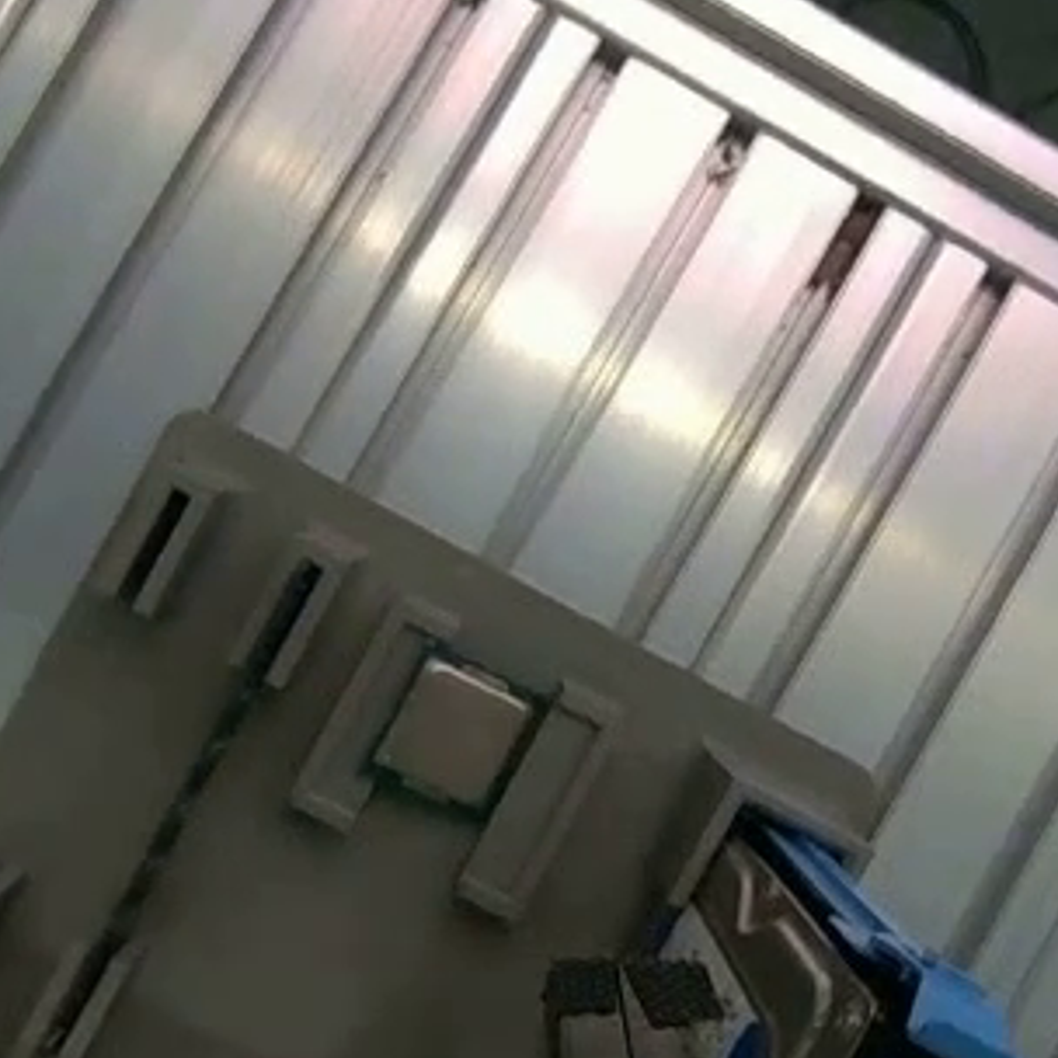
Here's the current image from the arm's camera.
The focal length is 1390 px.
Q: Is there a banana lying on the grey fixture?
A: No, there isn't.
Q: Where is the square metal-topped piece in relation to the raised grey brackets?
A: It sits between two raised brackets on the grey fixture.
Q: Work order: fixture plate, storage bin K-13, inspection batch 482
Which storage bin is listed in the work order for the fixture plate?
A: K-13
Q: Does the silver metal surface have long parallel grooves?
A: Yes, it does.
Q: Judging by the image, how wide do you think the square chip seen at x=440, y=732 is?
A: Approximately 0.031 m.
